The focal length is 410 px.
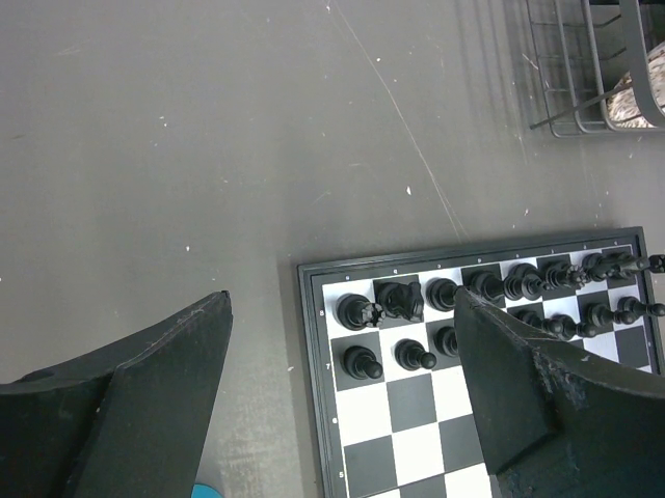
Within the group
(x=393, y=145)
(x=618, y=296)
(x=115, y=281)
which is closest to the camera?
(x=115, y=281)

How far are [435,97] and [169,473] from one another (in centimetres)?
32.0

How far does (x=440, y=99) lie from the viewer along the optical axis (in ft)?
1.096

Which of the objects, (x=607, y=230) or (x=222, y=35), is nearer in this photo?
(x=222, y=35)

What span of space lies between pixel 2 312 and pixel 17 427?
23.5 centimetres

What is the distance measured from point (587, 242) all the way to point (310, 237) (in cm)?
23.7

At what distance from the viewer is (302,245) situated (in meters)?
0.289

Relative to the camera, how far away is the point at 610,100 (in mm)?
327

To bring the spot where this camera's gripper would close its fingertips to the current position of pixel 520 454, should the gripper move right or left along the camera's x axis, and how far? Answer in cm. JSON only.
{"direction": "right", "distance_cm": 4.1}

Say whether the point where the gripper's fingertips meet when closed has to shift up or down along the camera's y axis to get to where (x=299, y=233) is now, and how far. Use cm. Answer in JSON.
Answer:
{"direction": "up", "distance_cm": 3.0}

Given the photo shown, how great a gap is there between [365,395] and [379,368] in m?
0.038

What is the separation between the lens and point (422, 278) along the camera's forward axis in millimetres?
291

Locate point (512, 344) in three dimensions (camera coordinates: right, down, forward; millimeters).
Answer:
(41, 22, 95)

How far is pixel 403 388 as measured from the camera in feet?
0.918

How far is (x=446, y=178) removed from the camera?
1.078 feet

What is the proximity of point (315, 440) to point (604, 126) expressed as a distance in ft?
1.256

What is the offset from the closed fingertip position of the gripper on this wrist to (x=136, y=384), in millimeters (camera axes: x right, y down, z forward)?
(-42, 8, -67)

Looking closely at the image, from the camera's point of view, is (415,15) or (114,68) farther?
(415,15)

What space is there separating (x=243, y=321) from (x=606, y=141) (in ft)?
1.222

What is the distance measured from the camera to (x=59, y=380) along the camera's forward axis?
70 millimetres

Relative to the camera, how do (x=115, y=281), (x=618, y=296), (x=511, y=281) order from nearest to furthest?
(x=115, y=281) → (x=511, y=281) → (x=618, y=296)

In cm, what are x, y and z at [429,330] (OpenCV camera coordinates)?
(6.5, 5.8, 28.9)

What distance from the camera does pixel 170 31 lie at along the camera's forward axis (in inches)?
10.80

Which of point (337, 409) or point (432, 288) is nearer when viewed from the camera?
point (337, 409)

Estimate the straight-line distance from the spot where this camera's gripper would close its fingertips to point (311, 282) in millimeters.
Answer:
120

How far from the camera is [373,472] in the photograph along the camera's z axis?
268mm

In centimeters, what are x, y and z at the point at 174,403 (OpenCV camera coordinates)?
(-4.1, 3.8, 10.0)
